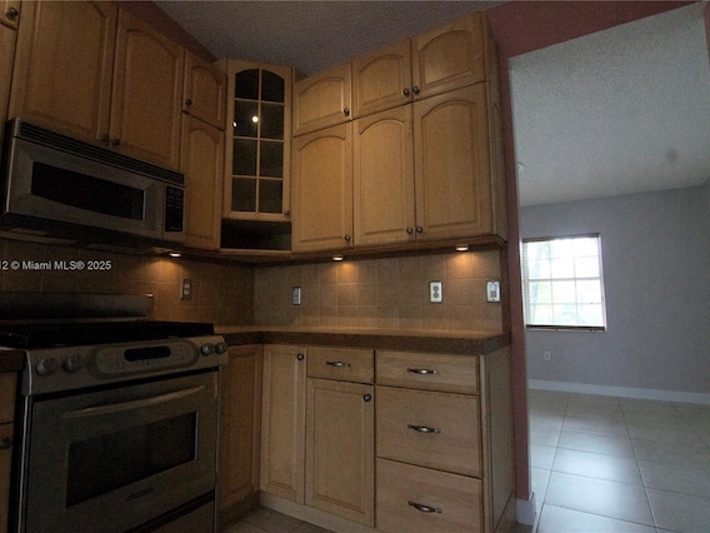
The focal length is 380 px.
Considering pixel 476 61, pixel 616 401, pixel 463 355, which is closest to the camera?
pixel 463 355

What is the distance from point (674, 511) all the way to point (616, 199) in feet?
13.5

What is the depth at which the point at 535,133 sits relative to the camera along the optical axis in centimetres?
338

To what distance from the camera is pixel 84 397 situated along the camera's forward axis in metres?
1.24

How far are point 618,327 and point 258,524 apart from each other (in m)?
4.99

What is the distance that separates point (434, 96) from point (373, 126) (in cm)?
37

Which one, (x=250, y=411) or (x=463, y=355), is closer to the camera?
(x=463, y=355)

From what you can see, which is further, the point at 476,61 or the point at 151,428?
the point at 476,61

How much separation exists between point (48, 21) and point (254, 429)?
6.82 ft

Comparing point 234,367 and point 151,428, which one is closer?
point 151,428

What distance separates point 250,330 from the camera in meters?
2.06

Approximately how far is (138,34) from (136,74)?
208 millimetres

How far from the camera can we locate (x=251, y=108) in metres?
2.42

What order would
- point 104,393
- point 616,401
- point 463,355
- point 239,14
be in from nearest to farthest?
1. point 104,393
2. point 463,355
3. point 239,14
4. point 616,401

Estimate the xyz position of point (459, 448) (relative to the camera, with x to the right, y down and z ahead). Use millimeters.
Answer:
(425, 743, 1549)

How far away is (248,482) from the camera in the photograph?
200cm

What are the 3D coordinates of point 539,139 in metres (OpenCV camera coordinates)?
(1.69, -1.17, 3.49)

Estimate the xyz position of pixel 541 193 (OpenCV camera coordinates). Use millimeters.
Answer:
(2484, -973, 5062)

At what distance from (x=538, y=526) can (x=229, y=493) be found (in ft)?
5.19

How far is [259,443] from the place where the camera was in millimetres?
2065

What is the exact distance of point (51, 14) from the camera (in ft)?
5.07

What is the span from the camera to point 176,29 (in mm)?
2377

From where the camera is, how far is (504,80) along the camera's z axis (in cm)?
217
